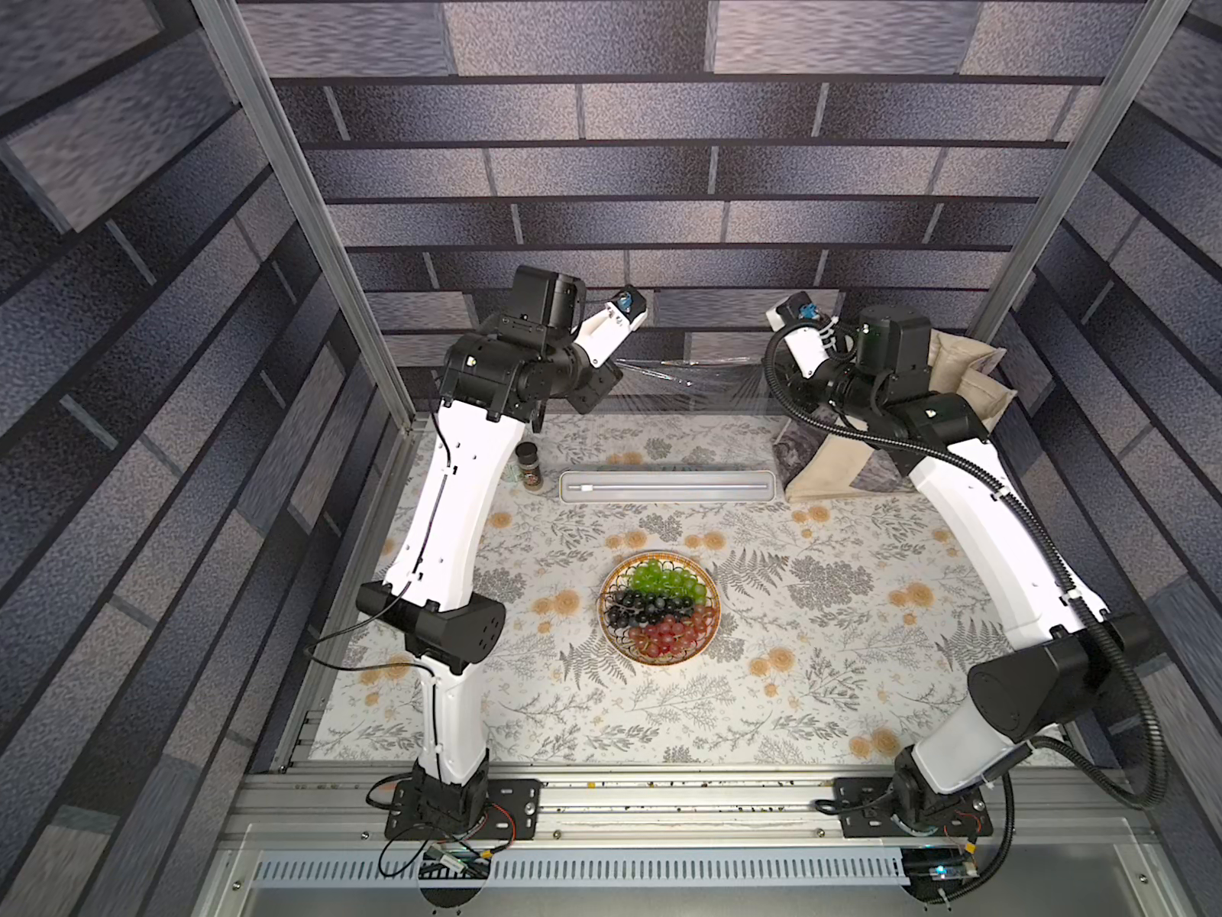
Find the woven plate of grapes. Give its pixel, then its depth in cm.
(660, 609), 89.9 cm
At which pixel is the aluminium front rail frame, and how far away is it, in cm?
(1061, 844), 73.8 cm
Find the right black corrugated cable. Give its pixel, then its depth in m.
(1007, 850), 0.711 m
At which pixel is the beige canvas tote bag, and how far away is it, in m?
(959, 364), 0.964 m
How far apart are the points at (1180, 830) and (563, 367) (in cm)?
95.9
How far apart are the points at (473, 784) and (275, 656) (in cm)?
40.8
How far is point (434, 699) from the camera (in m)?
0.58
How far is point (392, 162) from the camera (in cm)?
86.2
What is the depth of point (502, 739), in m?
0.82
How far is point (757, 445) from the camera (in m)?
1.18
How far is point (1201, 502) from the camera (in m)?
0.67
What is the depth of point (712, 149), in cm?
86.4
